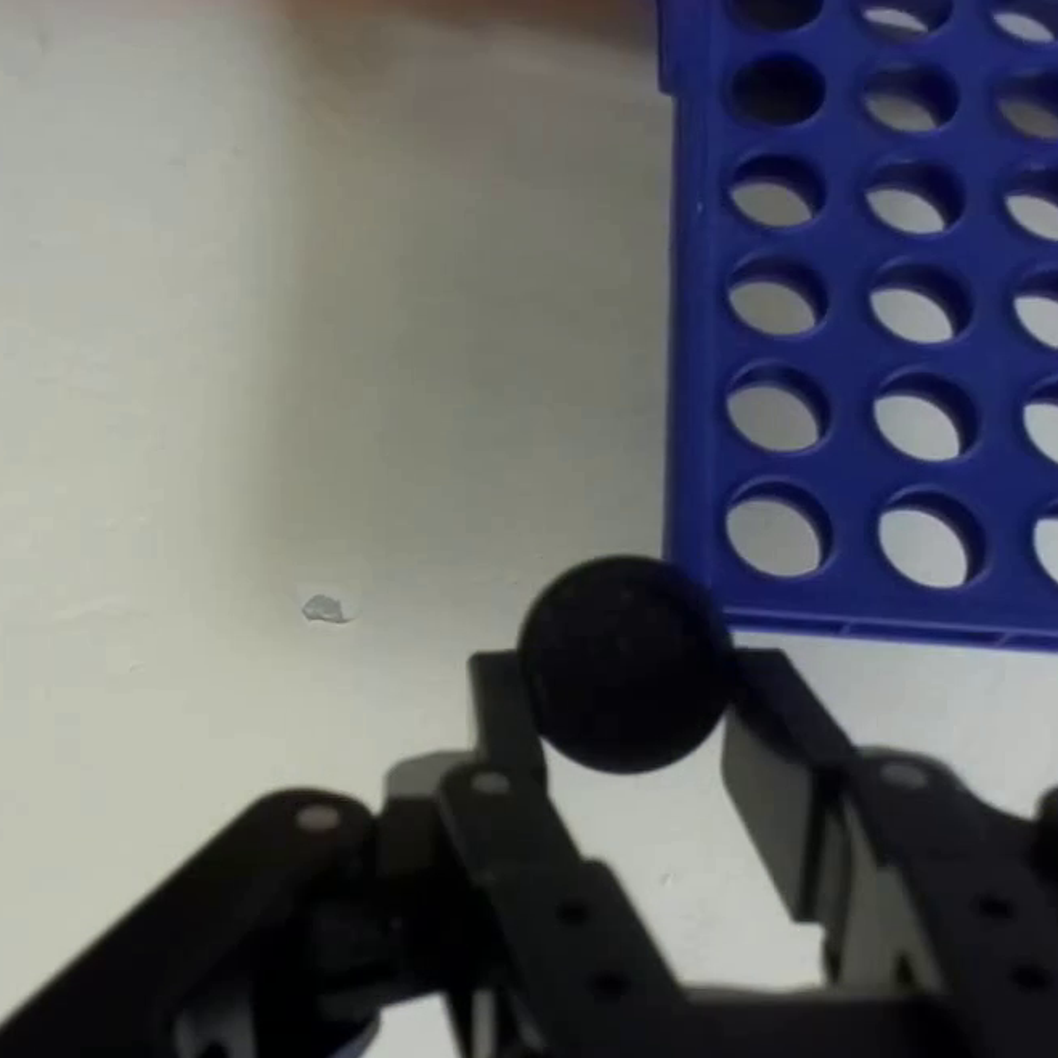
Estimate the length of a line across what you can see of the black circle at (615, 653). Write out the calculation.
Physical size: about 3.1 cm
Edges: (569, 570), (675, 760)
Apparent size = sqrt((675 - 569)^2 + (760 - 570)^2) = 218 px
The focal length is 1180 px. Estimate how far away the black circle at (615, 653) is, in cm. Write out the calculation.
Depth = focal length * physical size / apparent size = 1180 * 3.1 / 218 = 16.8 cm
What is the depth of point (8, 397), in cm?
35.4
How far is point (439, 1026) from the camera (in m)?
0.325
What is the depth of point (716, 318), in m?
0.288
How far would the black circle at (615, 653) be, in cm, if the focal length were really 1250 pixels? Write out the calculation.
Depth = focal length * physical size / apparent size = 1250 * 3.1 / 218 = 17.8 cm
